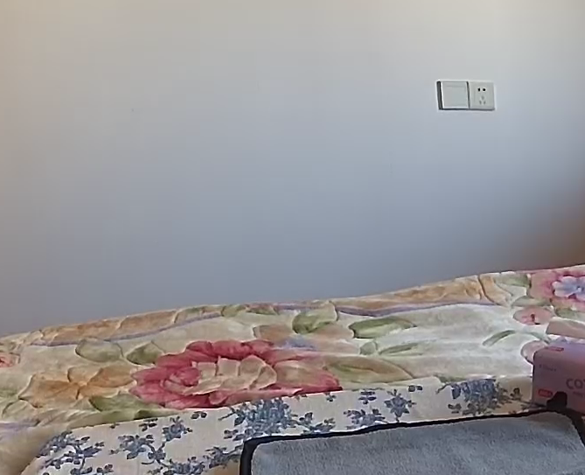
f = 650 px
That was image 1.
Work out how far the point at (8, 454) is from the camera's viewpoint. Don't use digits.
sixty centimetres

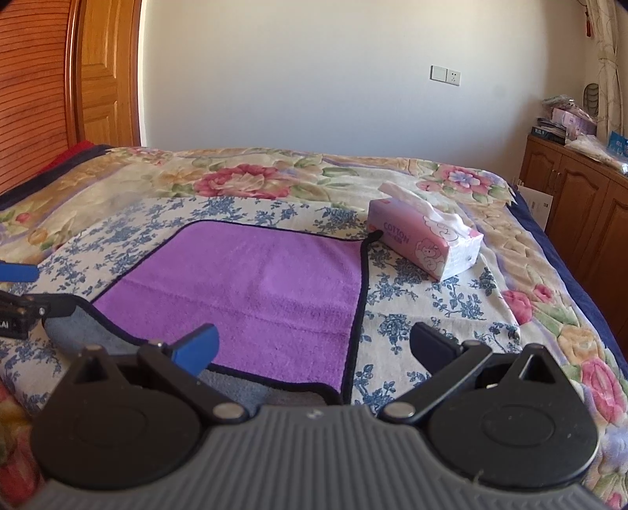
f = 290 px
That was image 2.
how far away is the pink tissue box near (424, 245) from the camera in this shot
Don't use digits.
thirty-four centimetres

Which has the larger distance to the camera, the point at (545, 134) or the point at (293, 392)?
the point at (545, 134)

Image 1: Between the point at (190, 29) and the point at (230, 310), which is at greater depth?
the point at (190, 29)

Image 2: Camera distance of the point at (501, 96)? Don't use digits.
one hundred twenty centimetres

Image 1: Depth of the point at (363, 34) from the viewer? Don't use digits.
one hundred seventy-seven centimetres

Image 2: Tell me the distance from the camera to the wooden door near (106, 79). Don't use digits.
one hundred fifteen centimetres

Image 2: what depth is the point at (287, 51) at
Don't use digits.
one hundred thirty centimetres

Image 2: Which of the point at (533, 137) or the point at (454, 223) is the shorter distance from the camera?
the point at (454, 223)

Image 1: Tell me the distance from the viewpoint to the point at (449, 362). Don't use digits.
eighty centimetres

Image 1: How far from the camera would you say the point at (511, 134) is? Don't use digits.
one hundred eighty-four centimetres

